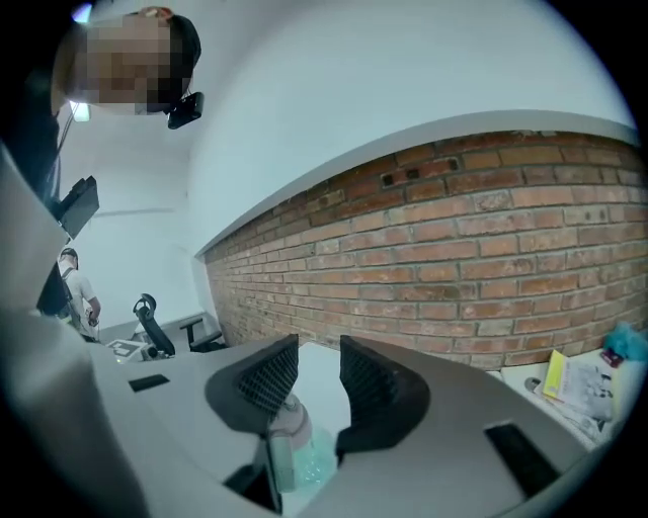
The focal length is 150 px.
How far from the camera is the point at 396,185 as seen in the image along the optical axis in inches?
15.65

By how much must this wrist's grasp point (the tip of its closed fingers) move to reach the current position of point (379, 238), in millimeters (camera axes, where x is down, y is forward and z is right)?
(-132, 353, 192)

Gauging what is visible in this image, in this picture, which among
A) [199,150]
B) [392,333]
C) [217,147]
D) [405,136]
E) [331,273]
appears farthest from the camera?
[199,150]

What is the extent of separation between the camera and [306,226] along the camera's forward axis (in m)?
0.632

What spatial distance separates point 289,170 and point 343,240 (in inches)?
11.93

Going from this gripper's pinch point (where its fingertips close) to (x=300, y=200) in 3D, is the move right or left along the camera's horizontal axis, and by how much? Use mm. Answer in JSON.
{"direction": "left", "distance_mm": 81}

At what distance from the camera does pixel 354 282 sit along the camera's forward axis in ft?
1.746

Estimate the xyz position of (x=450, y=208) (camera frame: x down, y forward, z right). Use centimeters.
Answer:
(-14.5, 32.3, 34.6)

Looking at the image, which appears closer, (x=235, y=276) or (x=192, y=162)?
(x=235, y=276)

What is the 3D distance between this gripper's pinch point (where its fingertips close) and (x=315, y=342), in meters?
0.684

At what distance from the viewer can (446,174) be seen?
30.9 cm

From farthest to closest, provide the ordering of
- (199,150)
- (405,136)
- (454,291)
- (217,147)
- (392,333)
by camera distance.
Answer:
(199,150)
(217,147)
(392,333)
(454,291)
(405,136)

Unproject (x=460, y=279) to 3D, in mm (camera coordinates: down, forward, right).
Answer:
(45, 330, 382)

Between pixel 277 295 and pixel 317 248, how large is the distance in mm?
396

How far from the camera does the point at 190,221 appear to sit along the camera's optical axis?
62.16 inches

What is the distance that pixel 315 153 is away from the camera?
0.382 metres

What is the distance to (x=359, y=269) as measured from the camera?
0.514 m

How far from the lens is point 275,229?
0.758 meters

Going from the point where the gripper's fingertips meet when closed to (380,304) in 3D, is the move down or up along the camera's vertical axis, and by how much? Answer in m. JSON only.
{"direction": "down", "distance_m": 0.085}

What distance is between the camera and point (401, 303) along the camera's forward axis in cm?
44.0

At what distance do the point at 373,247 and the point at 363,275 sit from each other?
10.2cm

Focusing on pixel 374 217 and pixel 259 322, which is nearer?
pixel 374 217

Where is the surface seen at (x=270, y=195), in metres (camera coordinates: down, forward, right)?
(-0.253, 0.529, -0.186)

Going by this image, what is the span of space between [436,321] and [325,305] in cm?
41.5

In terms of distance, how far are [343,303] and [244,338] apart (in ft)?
4.084

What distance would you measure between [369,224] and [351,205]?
3.51 inches
